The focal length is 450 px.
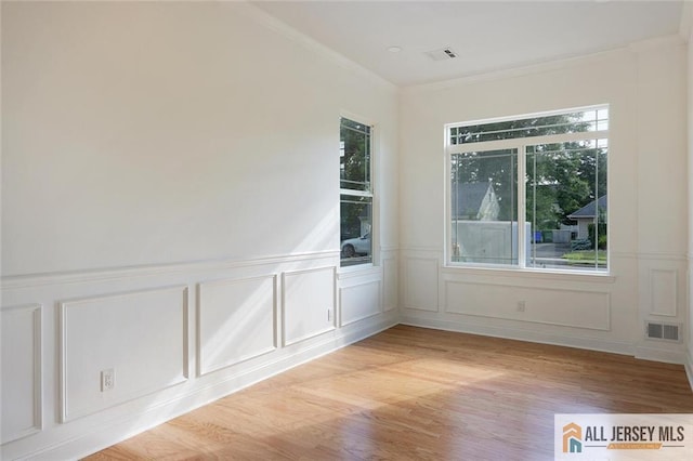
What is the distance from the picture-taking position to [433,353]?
14.1 ft

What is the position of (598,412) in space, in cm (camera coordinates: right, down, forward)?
(162, 118, 292)

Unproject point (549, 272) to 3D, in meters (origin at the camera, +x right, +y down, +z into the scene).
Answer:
(2.09, 0.43, 4.66)

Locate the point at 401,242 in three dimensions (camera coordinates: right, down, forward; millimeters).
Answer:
(667, 152, 5531)

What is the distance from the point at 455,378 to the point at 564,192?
7.58ft

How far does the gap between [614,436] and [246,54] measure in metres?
3.51

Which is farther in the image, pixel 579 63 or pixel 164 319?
pixel 579 63

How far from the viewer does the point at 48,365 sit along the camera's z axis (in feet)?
7.43

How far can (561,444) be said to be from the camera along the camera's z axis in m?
2.52

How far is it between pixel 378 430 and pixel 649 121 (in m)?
3.64

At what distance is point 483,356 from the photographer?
4199 millimetres

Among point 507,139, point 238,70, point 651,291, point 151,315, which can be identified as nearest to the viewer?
point 151,315

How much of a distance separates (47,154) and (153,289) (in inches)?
37.5

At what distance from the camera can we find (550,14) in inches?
138

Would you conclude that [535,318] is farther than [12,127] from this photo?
Yes

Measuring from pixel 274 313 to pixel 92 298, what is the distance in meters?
1.51

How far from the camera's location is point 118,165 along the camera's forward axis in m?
2.56

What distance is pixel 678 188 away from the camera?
3969mm

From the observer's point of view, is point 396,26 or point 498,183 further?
point 498,183

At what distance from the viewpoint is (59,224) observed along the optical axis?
229 cm

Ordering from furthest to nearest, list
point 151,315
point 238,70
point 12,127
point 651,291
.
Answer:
1. point 651,291
2. point 238,70
3. point 151,315
4. point 12,127

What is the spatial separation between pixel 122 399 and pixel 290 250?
1690 millimetres

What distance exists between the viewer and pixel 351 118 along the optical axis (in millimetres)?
4691
